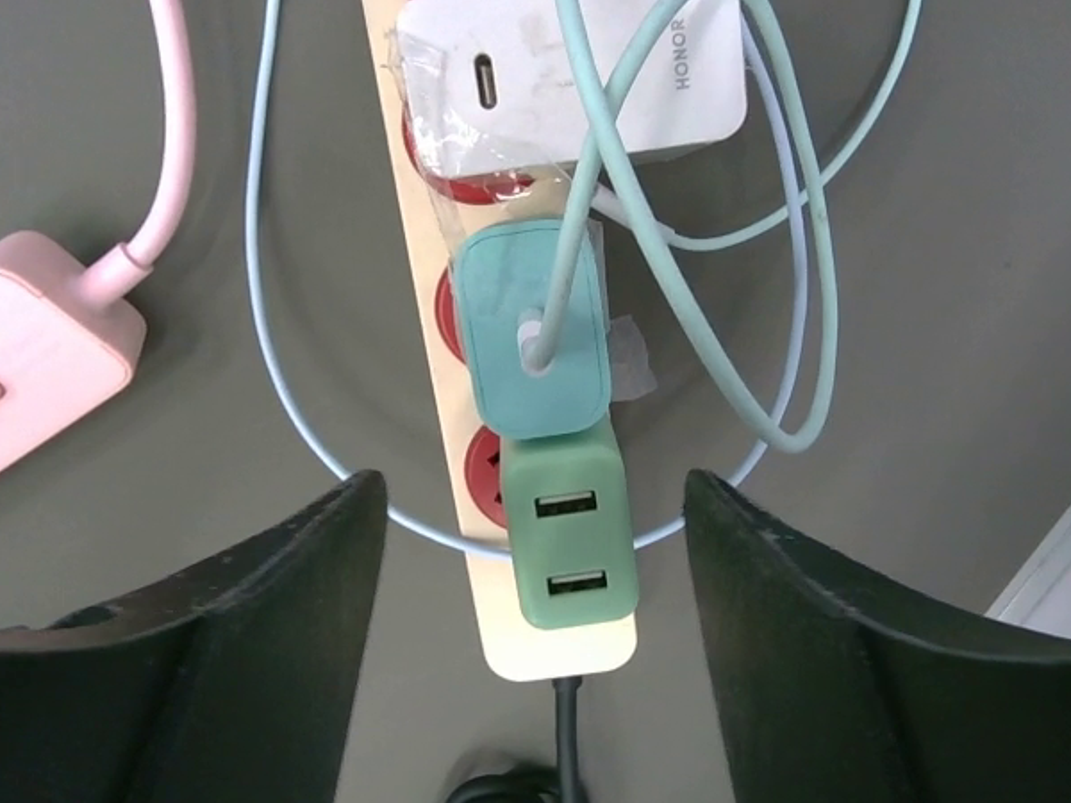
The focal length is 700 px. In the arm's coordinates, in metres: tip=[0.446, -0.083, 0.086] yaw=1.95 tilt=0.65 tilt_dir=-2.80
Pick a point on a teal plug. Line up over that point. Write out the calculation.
Teal plug: at (561, 482)
Going straight down, the gripper lands at: (534, 486)
Gap right in the picture ≈ 0.006 m
Gap up in the picture ≈ 0.003 m
Picture right, in the arm's axes = (cos(yaw), sin(yaw)) = (cos(1.95), sin(1.95)) = (-0.370, 0.929)
Picture up, in the arm's axes = (-sin(yaw), cos(yaw)) = (-0.929, -0.370)
Move = gap right · picture right + gap up · picture up = 0.006 · (-0.370, 0.929) + 0.003 · (-0.929, -0.370) = (-0.005, 0.004) m
Target = tip + move = (0.446, -0.083) + (-0.005, 0.004) = (0.441, -0.079) m
Length of the move = √((-0.005)² + 0.004²) = 0.006 m
Lined up before the move (within 0.02 m)? 0.006 < 0.02, so yes
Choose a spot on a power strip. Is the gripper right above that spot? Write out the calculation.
Power strip: at (522, 652)
Going straight down, the gripper lands at: (534, 486)
Gap right in the picture ≈ -0.003 m
Gap up in the picture ≈ -0.069 m
Picture right, in the arm's axes = (cos(yaw), sin(yaw)) = (cos(1.95), sin(1.95)) = (-0.370, 0.929)
Picture up, in the arm's axes = (-sin(yaw), cos(yaw)) = (-0.929, -0.370)
Move = gap right · picture right + gap up · picture up = -0.003 · (-0.370, 0.929) + (-0.069) · (-0.929, -0.370) = (0.065, 0.023) m
Target = tip + move = (0.446, -0.083) + (0.065, 0.023) = (0.511, -0.060) m
Length of the move = √(0.065² + 0.023²) = 0.069 m
Lined up (within 0.02 m)? 0.069 ≥ 0.02, so no
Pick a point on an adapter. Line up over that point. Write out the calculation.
Adapter: at (486, 72)
Going straight down, the gripper lands at: (534, 486)
Gap right in the picture ≈ -0.008 m
Gap up in the picture ≈ 0.077 m
Picture right, in the arm's axes = (cos(yaw), sin(yaw)) = (cos(1.95), sin(1.95)) = (-0.370, 0.929)
Picture up, in the arm's axes = (-sin(yaw), cos(yaw)) = (-0.929, -0.370)
Move = gap right · picture right + gap up · picture up = -0.008 · (-0.370, 0.929) + 0.077 · (-0.929, -0.370) = (-0.069, -0.036) m
Target = tip + move = (0.446, -0.083) + (-0.069, -0.036) = (0.377, -0.119) m
Length of the move = √((-0.069)² + (-0.036)²) = 0.078 m
Lined up before the move (within 0.02 m)? 0.078 ≥ 0.02, so no
